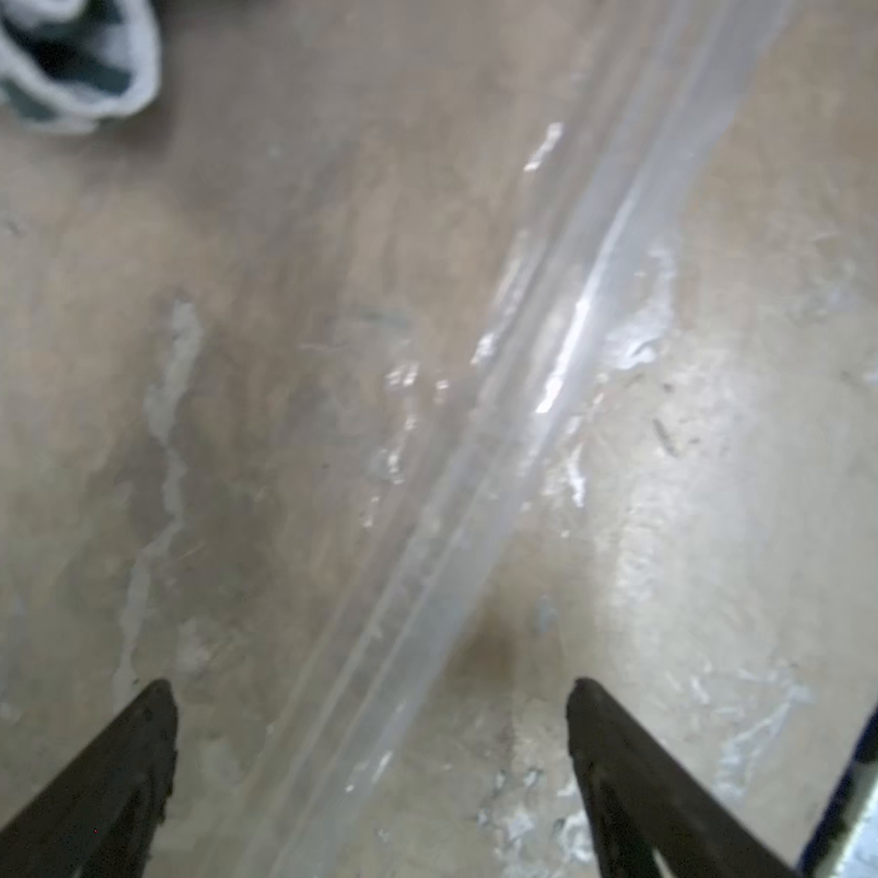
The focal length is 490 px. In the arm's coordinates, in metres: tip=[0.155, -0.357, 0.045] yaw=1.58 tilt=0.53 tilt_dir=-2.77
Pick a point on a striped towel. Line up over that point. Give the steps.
Striped towel: at (63, 59)
Where the gripper would land: (405, 641)
Gap right in the picture ≈ -0.071 m
Gap up in the picture ≈ 0.130 m
Picture right, in the arm's axes = (cos(yaw), sin(yaw)) = (cos(1.58), sin(1.58)) = (-0.009, 1.000)
Picture up, in the arm's axes = (-sin(yaw), cos(yaw)) = (-1.000, -0.009)
Move = gap right × picture right + gap up × picture up = -0.071 × (-0.009, 1.000) + 0.130 × (-1.000, -0.009) = (-0.129, -0.072) m
New position = tip + move = (0.155, -0.357) + (-0.129, -0.072) = (0.026, -0.429) m
Length of the move = √((-0.129)² + (-0.072)²) = 0.148 m
Lined up to begin with (within 0.02 m)? 0.148 ≥ 0.02, so no
